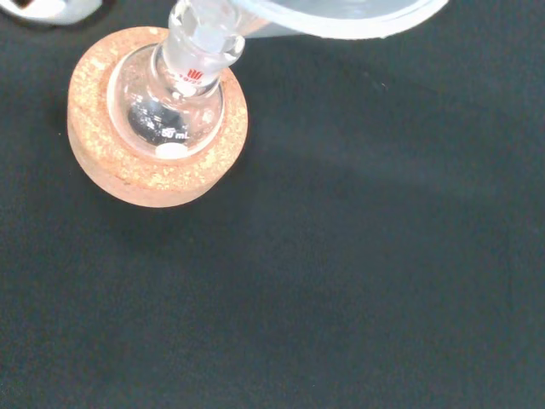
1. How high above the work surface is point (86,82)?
about 3cm
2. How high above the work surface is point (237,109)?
about 3cm
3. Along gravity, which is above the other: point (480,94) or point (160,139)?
point (160,139)
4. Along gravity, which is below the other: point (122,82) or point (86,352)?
point (86,352)
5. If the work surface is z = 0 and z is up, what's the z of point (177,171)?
about 3cm
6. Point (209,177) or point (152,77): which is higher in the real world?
point (152,77)
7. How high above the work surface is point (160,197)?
about 2cm
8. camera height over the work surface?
about 24cm
